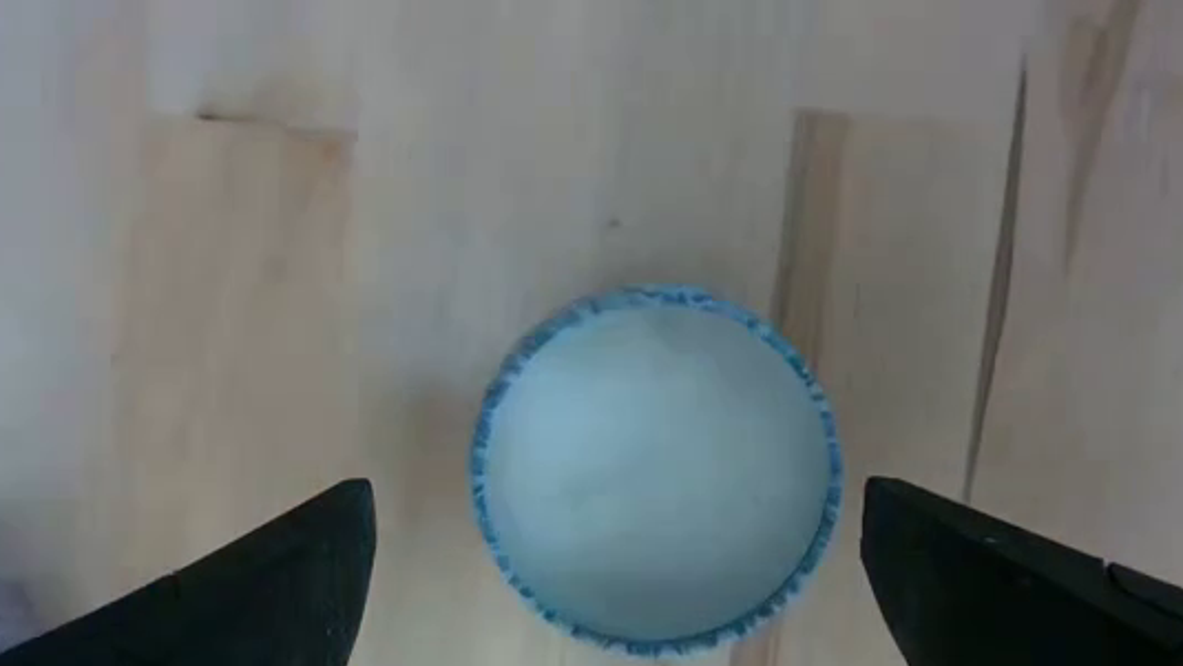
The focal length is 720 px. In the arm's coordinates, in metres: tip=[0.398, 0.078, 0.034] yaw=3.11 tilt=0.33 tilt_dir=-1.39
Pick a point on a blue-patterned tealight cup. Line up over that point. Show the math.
Blue-patterned tealight cup: at (655, 465)
Spot straight below the gripper: (635, 508)
Gap right in the image ≈ 0.004 m
Gap up in the image ≈ 0.007 m
Image right, in the arm's axes = (cos(yaw), sin(yaw)) = (cos(3.11), sin(3.11)) = (-1.000, 0.032)
Image up, in the arm's axes = (-sin(yaw), cos(yaw)) = (-0.032, -1.000)
Move = gap right × image right + gap up × image up = 0.004 × (-1.000, 0.032) + 0.007 × (-0.032, -1.000) = (-0.004, -0.007) m
Goal = tip + move = (0.398, 0.078) + (-0.004, -0.007) = (0.394, 0.071) m
Length of the move = √((-0.004)² + (-0.007)²) = 0.008 m
Lined up already (within 0.02 m)? 0.008 < 0.02, so yes
